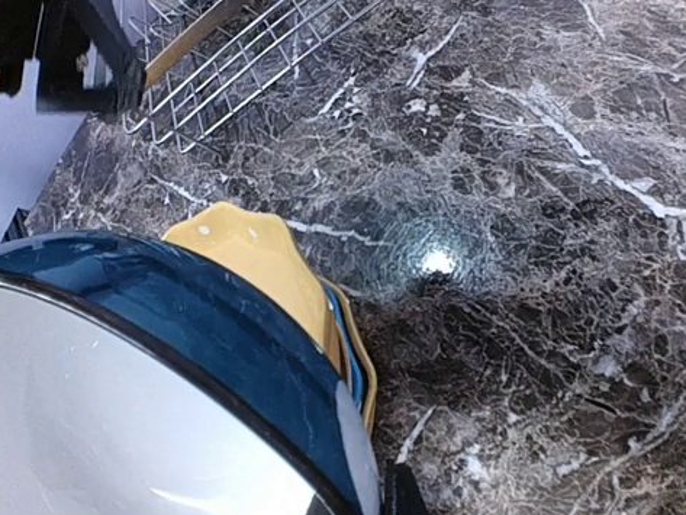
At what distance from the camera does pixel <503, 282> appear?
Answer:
24.9 centimetres
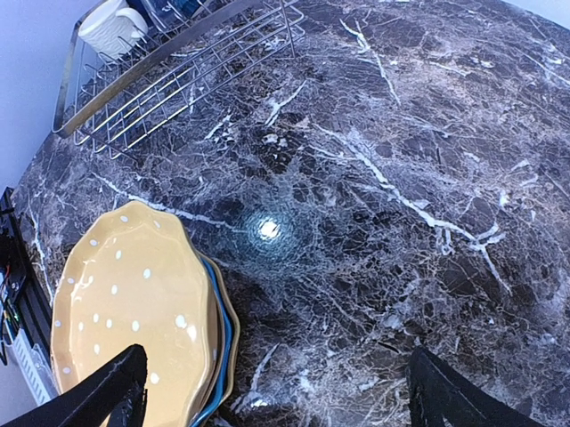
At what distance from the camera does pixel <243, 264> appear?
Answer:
25.7 centimetres
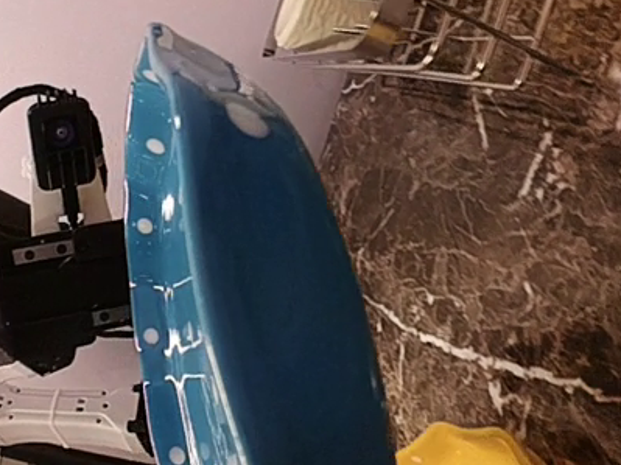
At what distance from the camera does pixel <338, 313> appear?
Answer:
7.1 centimetres
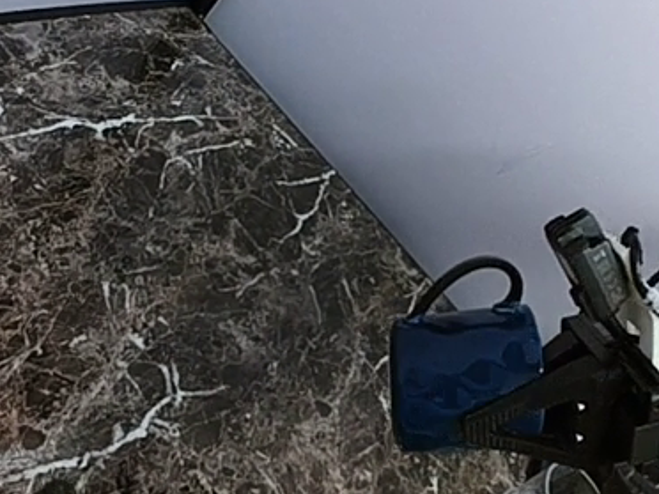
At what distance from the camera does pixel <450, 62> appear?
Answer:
70.9 centimetres
